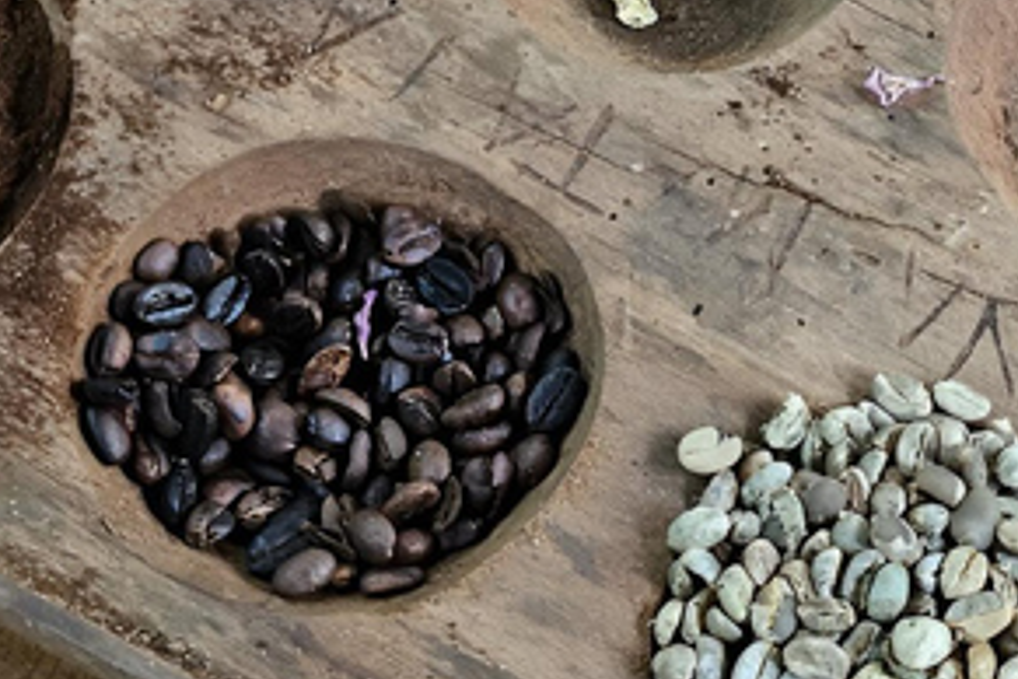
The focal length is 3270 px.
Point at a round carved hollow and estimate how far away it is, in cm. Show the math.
Pixel: (337, 190)
Edges: (78, 463), (533, 211)
Size in the image = √((533 - 78)² + (463 - 211)²) = 520 px
Actual size ≈ 8.7 cm
Depth = focal length · actual size / size in the image = 3270 · 8.7 / 520 = 54.7 cm
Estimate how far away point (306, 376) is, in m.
0.54
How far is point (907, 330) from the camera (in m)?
0.55
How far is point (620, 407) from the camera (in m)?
0.53
